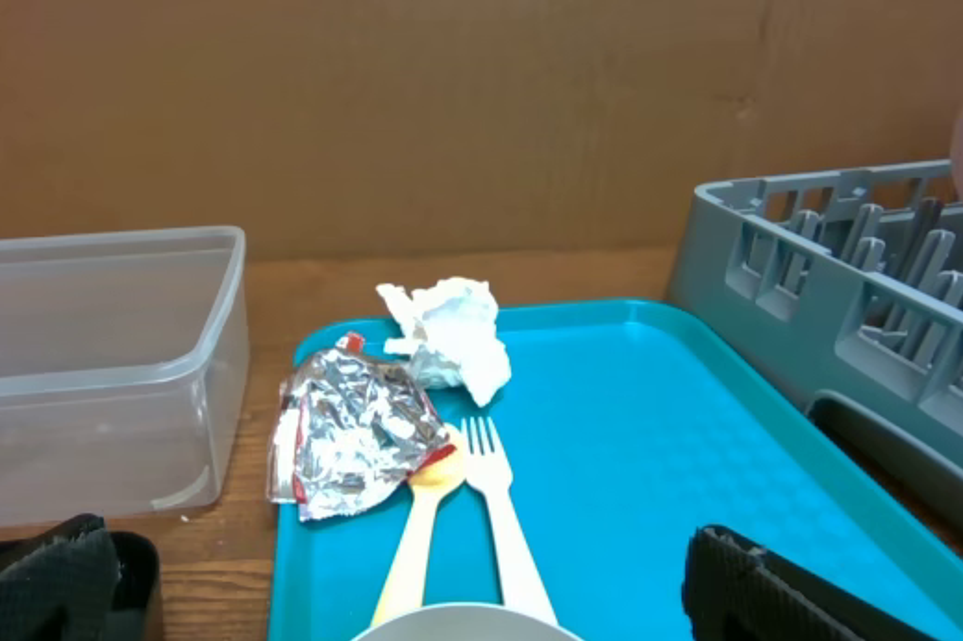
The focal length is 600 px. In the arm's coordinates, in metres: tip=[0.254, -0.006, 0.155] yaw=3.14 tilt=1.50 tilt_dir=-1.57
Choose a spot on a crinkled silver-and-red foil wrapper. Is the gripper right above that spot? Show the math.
Crinkled silver-and-red foil wrapper: at (360, 432)
Going straight down, the gripper lands: below the picture
Offset right in the picture ≈ -0.023 m
Offset up in the picture ≈ 0.182 m
Picture right, in the arm's axes = (cos(yaw), sin(yaw)) = (cos(3.14), sin(3.14)) = (-1.000, 0.002)
Picture up, in the arm's axes = (-sin(yaw), cos(yaw)) = (-0.002, -1.000)
Move = offset right * picture right + offset up * picture up = -0.023 * (-1.000, 0.002) + 0.182 * (-0.002, -1.000) = (0.023, -0.182) m
Goal = tip + move = (0.254, -0.006) + (0.023, -0.182) = (0.277, -0.188) m
Distance to move = sqrt(0.023^2 + (-0.182)^2) = 0.183 m
Lined up (within 0.02 m)? 0.183 >= 0.02, so no
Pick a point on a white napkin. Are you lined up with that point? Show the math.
White napkin: at (456, 352)
Going straight down, the gripper lands: below the picture
Offset right in the picture ≈ 0.032 m
Offset up in the picture ≈ 0.251 m
Picture right, in the arm's axes = (cos(yaw), sin(yaw)) = (cos(3.14), sin(3.14)) = (-1.000, 0.002)
Picture up, in the arm's axes = (-sin(yaw), cos(yaw)) = (-0.002, -1.000)
Move = offset right * picture right + offset up * picture up = 0.032 * (-1.000, 0.002) + 0.251 * (-0.002, -1.000) = (-0.033, -0.251) m
Goal = tip + move = (0.254, -0.006) + (-0.033, -0.251) = (0.221, -0.257) m
Distance to move = sqrt((-0.033)^2 + (-0.251)^2) = 0.253 m
Lined up (within 0.02 m)? 0.253 >= 0.02, so no
